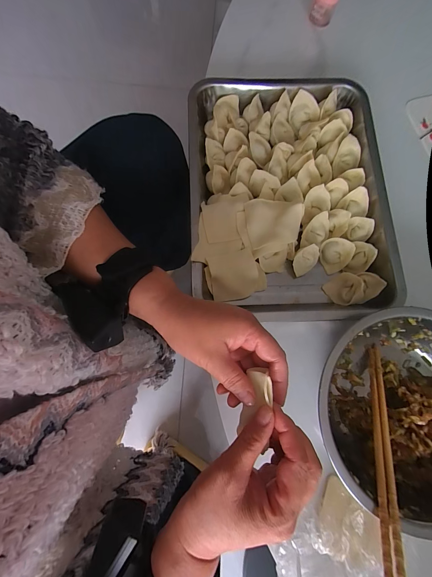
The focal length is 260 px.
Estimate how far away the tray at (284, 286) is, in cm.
35.5
